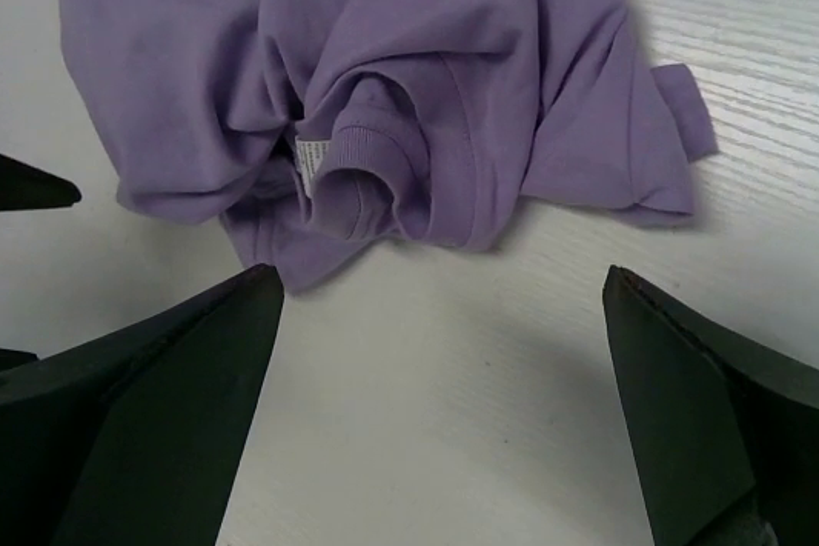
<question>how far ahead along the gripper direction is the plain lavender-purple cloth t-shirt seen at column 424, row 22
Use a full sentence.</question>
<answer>Ignoring sideways offset, the plain lavender-purple cloth t-shirt seen at column 424, row 22 is ahead of the fingertips along the gripper's axis by 10.0 cm.</answer>
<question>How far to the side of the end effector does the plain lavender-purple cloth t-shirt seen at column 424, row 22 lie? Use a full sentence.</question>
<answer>The lateral offset of the plain lavender-purple cloth t-shirt seen at column 424, row 22 from the gripper fingertips is 0.9 cm left.</answer>
